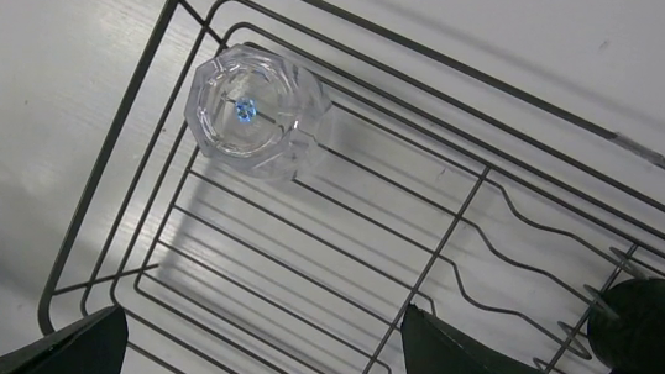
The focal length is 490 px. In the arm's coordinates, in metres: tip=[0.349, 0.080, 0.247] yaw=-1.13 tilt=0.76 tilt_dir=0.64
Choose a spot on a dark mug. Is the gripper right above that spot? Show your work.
Dark mug: at (634, 324)
Spot straight below the gripper: (330, 241)
Offset right in the picture ≈ 0.188 m
Offset up in the picture ≈ -0.039 m
Picture right, in the arm's axes = (cos(yaw), sin(yaw)) = (cos(-1.13), sin(-1.13)) = (0.427, -0.904)
Picture up, in the arm's axes = (-sin(yaw), cos(yaw)) = (0.904, 0.427)
Move = offset right × picture right + offset up × picture up = 0.188 × (0.427, -0.904) + (-0.039) × (0.904, 0.427) = (0.045, -0.187) m
Target = tip + move = (0.349, 0.080) + (0.045, -0.187) = (0.394, -0.107) m
Length of the move = √(0.045² + (-0.187)²) = 0.192 m
Lined up (within 0.02 m)? 0.192 ≥ 0.02, so no
